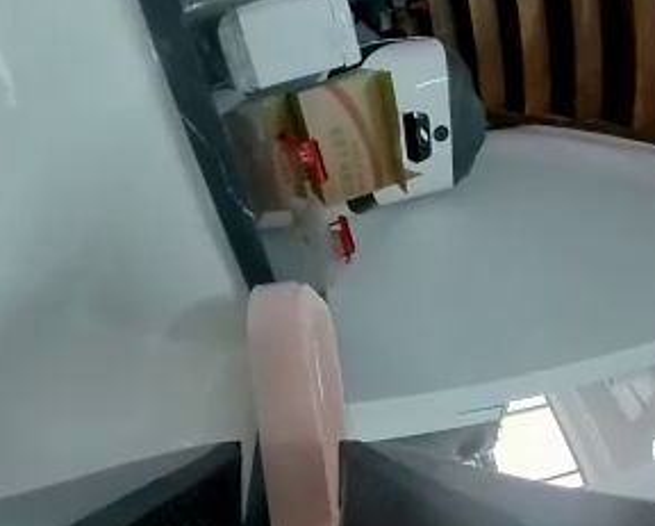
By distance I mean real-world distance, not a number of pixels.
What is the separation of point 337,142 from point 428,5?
1.606 m

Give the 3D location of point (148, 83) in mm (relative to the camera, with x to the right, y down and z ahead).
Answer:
(-57, -60, 96)

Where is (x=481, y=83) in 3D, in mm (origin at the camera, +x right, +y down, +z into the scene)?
(889, -1024, 1798)

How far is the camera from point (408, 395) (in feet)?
2.290

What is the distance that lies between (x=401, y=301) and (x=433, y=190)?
531 millimetres

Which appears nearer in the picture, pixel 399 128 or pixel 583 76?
pixel 399 128

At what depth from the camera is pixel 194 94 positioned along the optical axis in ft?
0.361

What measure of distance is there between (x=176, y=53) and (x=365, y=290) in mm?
949

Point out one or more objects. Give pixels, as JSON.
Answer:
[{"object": "dish", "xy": [294, 408]}]

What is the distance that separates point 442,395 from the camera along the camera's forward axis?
27.45 inches

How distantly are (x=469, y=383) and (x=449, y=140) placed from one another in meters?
0.777

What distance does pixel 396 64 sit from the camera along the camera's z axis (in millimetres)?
1017

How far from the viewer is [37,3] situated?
5.1 centimetres

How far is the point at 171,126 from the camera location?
10.6 centimetres

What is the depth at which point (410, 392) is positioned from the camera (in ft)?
2.305

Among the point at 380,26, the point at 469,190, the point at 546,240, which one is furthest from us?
the point at 380,26

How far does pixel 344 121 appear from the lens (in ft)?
2.740

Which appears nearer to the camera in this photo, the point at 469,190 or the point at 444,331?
the point at 444,331
